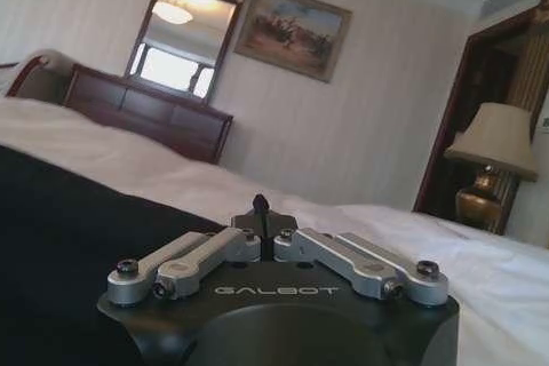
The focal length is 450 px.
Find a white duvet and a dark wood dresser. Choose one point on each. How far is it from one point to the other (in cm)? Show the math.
White duvet: at (535, 305), depth ≈ 55.2 cm
Dark wood dresser: at (188, 127), depth ≈ 308.5 cm
Gap across the image ≈ 74.6 cm
Depth gap = 308.5 − 55.2 = 253.3 cm
Total distance = √(gap across the image² + depth gap²) = √(74.6² + 253.3²) = 264.1 cm
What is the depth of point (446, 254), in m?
0.80
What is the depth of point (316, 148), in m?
3.56
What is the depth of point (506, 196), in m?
2.35
